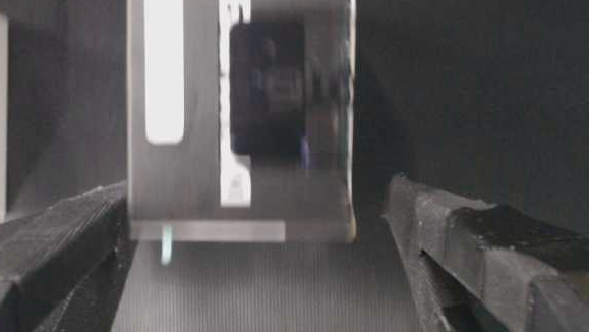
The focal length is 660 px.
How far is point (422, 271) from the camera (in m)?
0.142
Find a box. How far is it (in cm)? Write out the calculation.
Pixel: (239, 62)
Opposite edges: (128, 90), (352, 90)
Apparent size = 352 - 128 = 224 px
Physical size ~ 4.6 cm
Depth = focal length * physical size / apparent size = 660 * 4.6 / 224 = 13.6 cm
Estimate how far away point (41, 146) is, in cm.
19.4
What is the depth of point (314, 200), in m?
0.135
